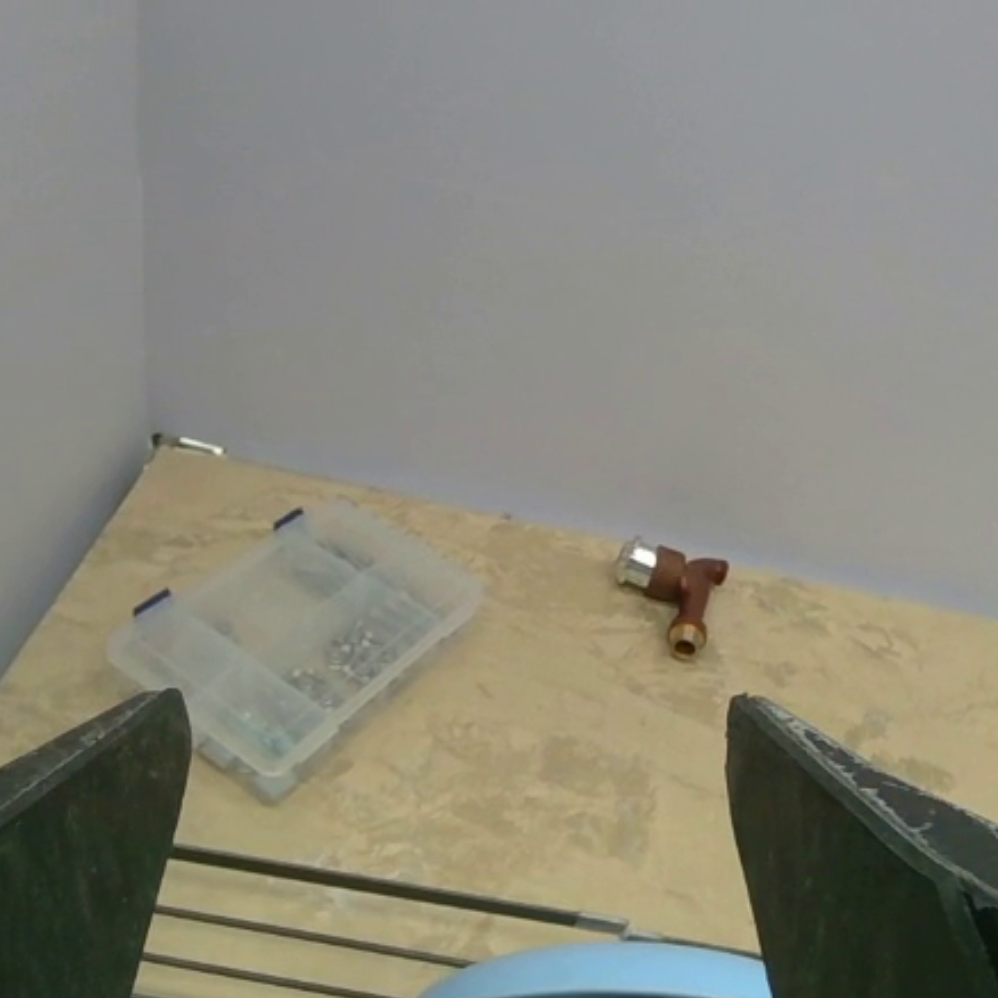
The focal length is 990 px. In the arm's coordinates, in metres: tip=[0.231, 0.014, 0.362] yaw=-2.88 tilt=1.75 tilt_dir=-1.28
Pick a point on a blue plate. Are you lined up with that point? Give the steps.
Blue plate: pixel (552, 996)
Going straight down, the gripper lands: below the image
Error right in the image ≈ 0.053 m
Error up in the image ≈ 0.049 m
Image right, in the arm's axes = (cos(yaw), sin(yaw)) = (cos(-2.88), sin(-2.88)) = (-0.966, -0.259)
Image up, in the arm's axes = (-sin(yaw), cos(yaw)) = (0.259, -0.966)
Move = error right * image right + error up * image up = 0.053 * (-0.966, -0.259) + 0.049 * (0.259, -0.966) = (-0.039, -0.061) m
Goal = tip + move = (0.231, 0.014) + (-0.039, -0.061) = (0.192, -0.047) m
Length of the move = sqrt((-0.039)^2 + (-0.061)^2) = 0.072 m
Lined up (within 0.02 m)? 0.072 >= 0.02, so no
